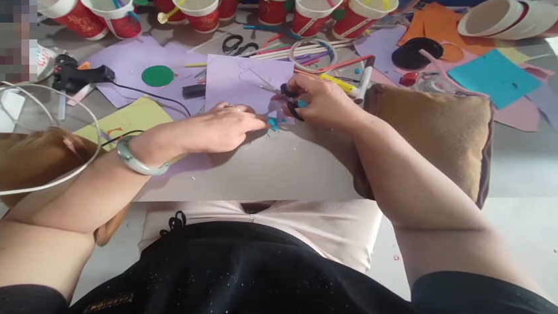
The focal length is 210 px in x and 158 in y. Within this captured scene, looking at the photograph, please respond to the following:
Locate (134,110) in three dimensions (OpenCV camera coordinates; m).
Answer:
(-0.226, -0.094, 0.284)

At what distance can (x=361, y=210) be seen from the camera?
0.55m

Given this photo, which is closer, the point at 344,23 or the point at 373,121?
the point at 373,121

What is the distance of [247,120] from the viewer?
25.3 centimetres

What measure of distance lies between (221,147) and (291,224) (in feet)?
1.05

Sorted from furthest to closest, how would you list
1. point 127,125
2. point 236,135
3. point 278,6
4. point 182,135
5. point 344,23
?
point 344,23 > point 278,6 > point 127,125 > point 236,135 > point 182,135

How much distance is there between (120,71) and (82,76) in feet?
0.19

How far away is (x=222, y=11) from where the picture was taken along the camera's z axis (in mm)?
323

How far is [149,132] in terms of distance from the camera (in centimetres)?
20.1

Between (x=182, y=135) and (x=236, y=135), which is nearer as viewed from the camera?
(x=182, y=135)

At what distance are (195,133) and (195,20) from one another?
0.29 m

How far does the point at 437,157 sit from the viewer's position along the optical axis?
0.35m

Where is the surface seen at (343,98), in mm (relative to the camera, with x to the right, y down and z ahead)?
(81, -102, 290)

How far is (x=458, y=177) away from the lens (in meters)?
0.36

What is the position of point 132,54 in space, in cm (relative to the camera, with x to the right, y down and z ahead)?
(-25.4, -23.8, 29.8)

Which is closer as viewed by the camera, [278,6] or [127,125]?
[127,125]

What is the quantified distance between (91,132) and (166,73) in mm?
177

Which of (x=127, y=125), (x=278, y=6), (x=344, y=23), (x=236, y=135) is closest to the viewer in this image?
(x=236, y=135)

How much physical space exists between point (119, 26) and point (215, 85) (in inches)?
8.04

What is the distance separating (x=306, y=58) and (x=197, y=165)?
31.8cm

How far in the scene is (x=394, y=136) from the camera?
29.9 centimetres

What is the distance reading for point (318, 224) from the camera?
0.50 metres

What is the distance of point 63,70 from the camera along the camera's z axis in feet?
0.81
